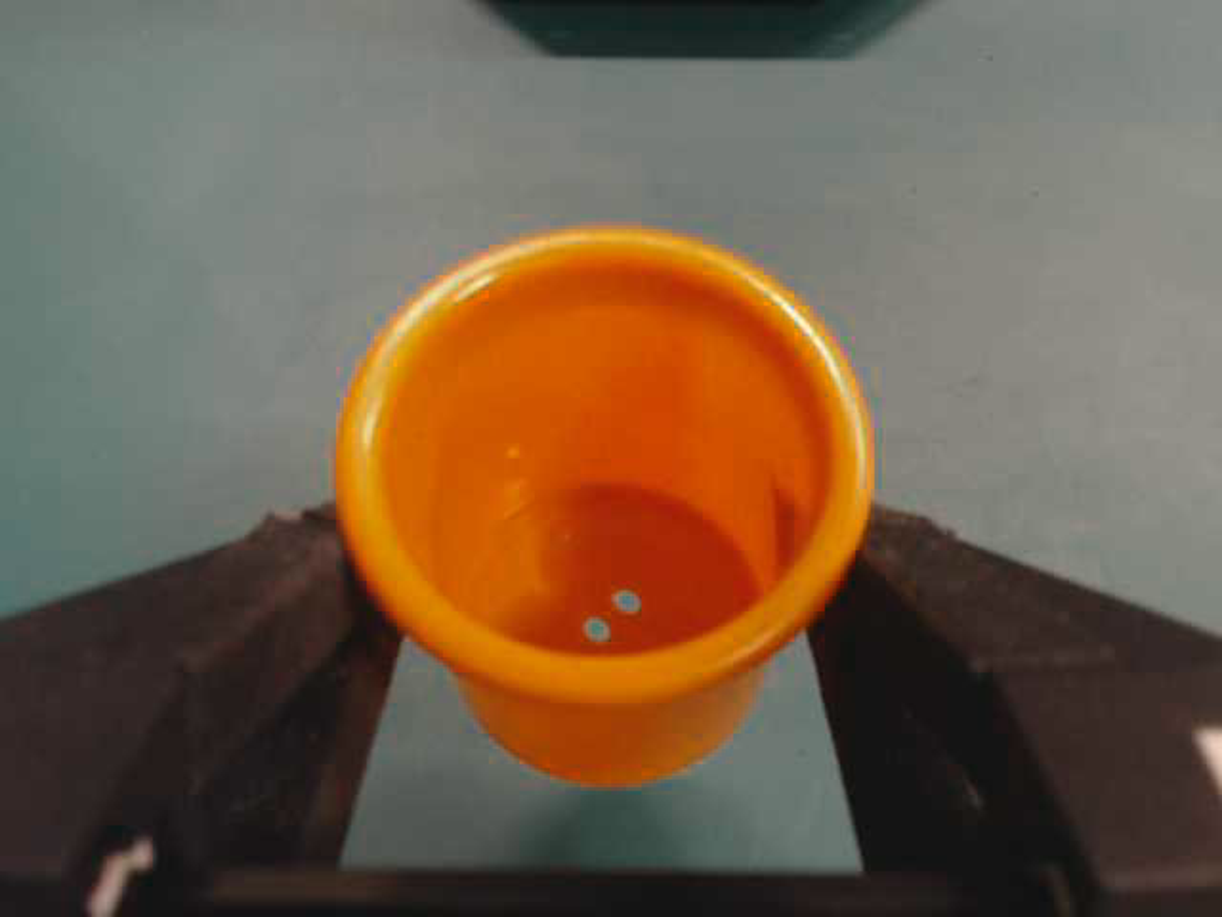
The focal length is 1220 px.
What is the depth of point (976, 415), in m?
0.192
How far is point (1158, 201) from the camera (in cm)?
20.5
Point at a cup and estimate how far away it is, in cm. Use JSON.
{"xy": [608, 478], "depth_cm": 15.9}
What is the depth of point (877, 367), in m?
0.196
